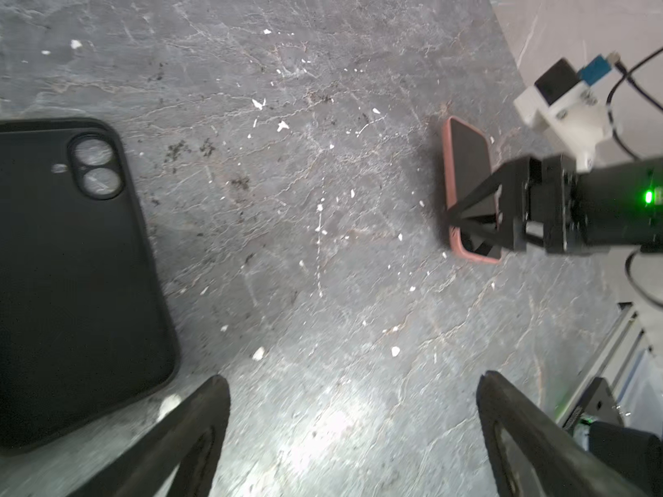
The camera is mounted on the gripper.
[INFO] line length point (56, 460) to the black case at (56, 280) (meters): 0.080
[INFO] dist point (292, 165) to point (538, 350) (meters): 0.345
[INFO] distance from point (248, 97) to point (251, 47) (meters): 0.050
[INFO] point (248, 97) distance from viewpoint (meters): 0.230
